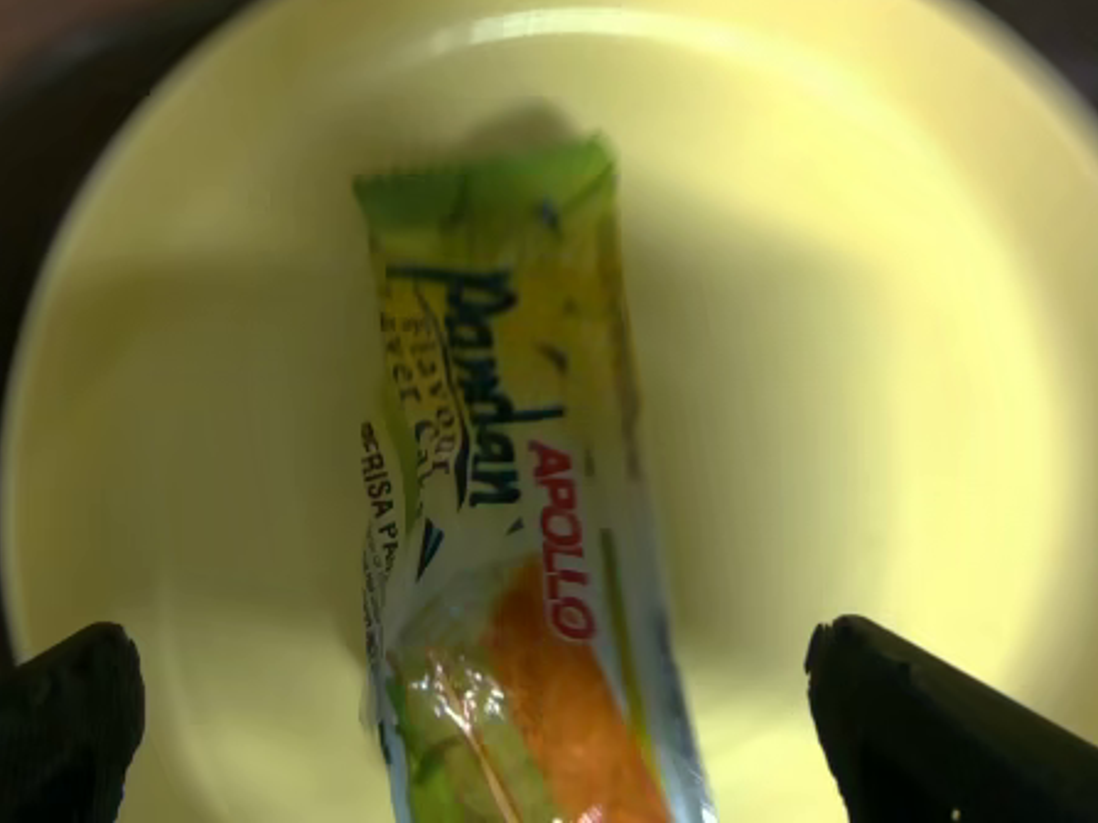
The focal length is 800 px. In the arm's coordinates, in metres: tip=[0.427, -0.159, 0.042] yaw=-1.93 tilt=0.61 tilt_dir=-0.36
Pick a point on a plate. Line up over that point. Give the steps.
Plate: pixel (942, 438)
Where the gripper would land: (463, 630)
Offset right in the picture ≈ 0.081 m
Offset up in the picture ≈ 0.030 m
Picture right, in the arm's axes = (cos(yaw), sin(yaw)) = (cos(-1.93), sin(-1.93)) = (-0.352, -0.936)
Picture up, in the arm's axes = (-sin(yaw), cos(yaw)) = (0.936, -0.352)
Move = offset right × picture right + offset up × picture up = 0.081 × (-0.352, -0.936) + 0.030 × (0.936, -0.352) = (0.000, -0.086) m
New position = tip + move = (0.427, -0.159) + (0.000, -0.086) = (0.427, -0.245) m
Distance to move = √(0.000² + (-0.086)²) = 0.086 m
Lined up to begin with (within 0.02 m)? 0.086 ≥ 0.02, so no
